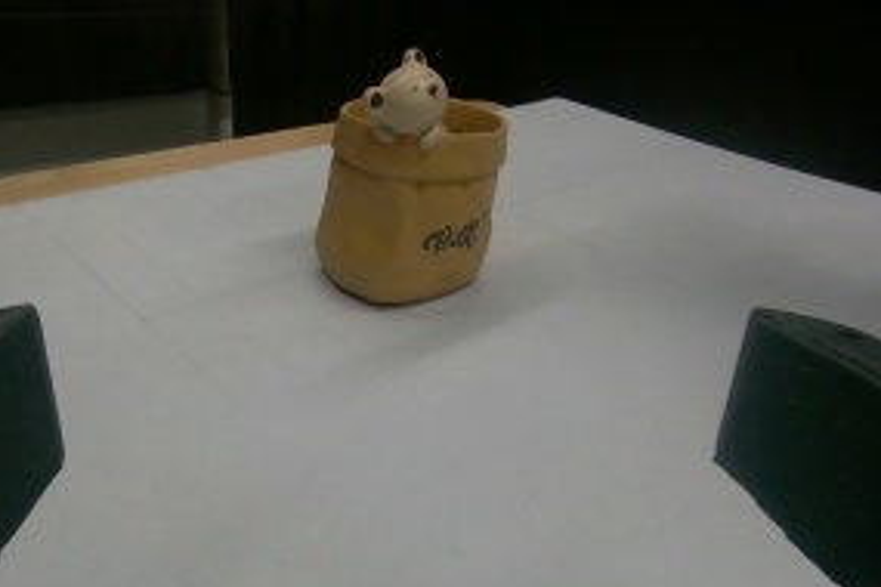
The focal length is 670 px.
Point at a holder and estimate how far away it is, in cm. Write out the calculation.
Pixel: (412, 199)
Edge pixels: (330, 186), (489, 213)
Size in pixels = √((489 − 330)² + (213 − 186)²) = 161 px
Actual size ≈ 7.3 cm
Depth = focal length × actual size ÷ size in pixels = 670 × 7.3 ÷ 161 = 30.4 cm
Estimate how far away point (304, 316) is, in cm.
29.7
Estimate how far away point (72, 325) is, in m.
0.276
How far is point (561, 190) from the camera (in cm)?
45.9
